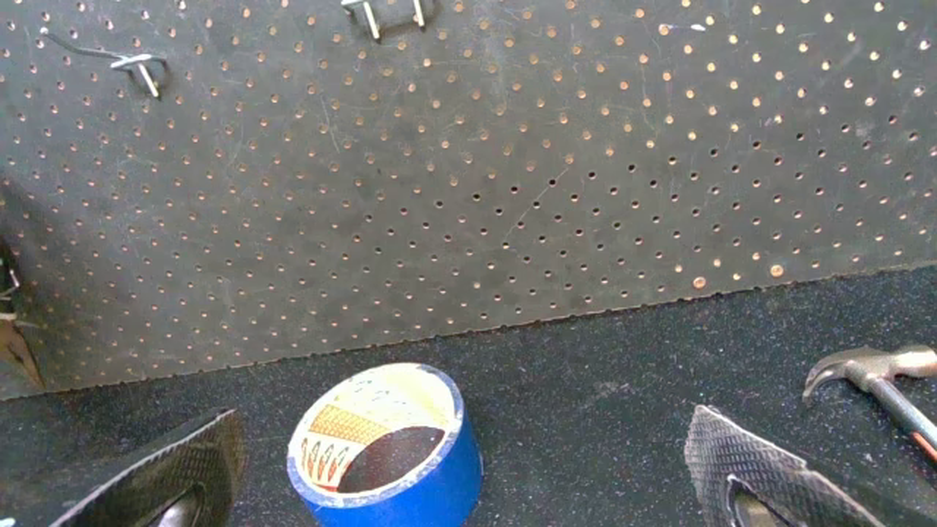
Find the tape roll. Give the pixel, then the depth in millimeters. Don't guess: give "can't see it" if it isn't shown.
(x=432, y=491), 227 mm
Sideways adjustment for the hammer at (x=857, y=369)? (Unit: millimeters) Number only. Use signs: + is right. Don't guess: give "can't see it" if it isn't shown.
203
